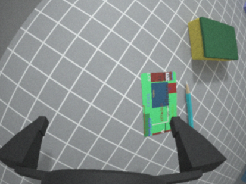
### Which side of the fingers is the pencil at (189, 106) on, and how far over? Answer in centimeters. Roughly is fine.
Right by 11 cm.

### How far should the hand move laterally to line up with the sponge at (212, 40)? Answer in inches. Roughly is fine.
Right by 6 in.

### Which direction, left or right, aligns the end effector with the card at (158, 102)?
Right.

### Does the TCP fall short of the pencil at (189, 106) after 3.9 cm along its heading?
Yes.

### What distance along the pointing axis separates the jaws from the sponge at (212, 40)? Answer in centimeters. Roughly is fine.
Around 10 cm.

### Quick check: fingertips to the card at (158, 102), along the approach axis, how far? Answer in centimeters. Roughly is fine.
Around 6 cm.

